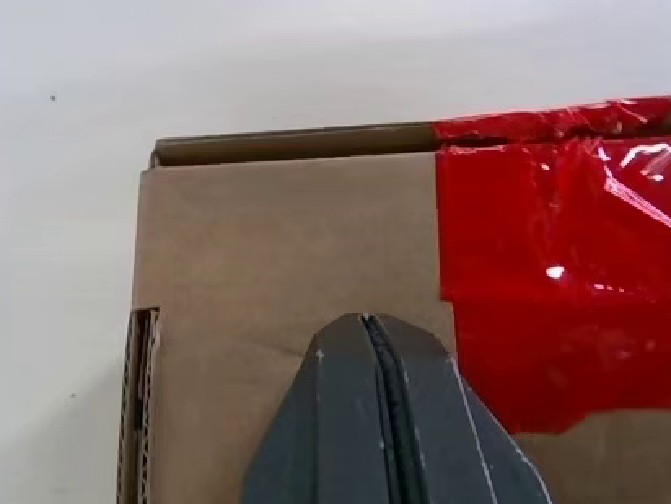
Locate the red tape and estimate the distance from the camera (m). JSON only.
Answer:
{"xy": [583, 279], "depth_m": 0.102}

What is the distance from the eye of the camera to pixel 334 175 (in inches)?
4.43

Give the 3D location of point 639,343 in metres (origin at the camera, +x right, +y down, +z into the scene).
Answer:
(0.046, 0.014, 0.096)

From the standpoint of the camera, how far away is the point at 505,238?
0.11 m

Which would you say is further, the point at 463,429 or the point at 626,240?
the point at 626,240

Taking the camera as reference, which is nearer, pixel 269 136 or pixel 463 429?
pixel 463 429

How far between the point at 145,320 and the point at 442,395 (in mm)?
54

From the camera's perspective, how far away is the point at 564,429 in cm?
9.2

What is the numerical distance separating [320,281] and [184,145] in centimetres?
3.9

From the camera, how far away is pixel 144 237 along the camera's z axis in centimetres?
10.9

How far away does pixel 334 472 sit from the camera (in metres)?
0.06

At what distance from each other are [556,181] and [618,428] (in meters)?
0.04

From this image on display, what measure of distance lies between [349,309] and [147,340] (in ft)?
0.11

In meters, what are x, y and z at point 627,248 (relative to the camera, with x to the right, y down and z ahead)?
(0.047, 0.000, 0.104)

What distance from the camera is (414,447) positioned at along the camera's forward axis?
0.06 meters

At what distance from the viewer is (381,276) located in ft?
0.34

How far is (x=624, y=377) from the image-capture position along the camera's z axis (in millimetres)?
94
